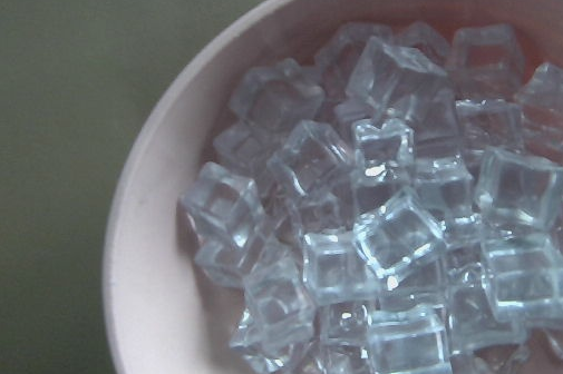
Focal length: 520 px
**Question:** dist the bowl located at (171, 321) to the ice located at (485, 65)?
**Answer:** 14.4 centimeters

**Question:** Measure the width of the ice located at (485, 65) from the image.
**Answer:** 2.9 centimeters

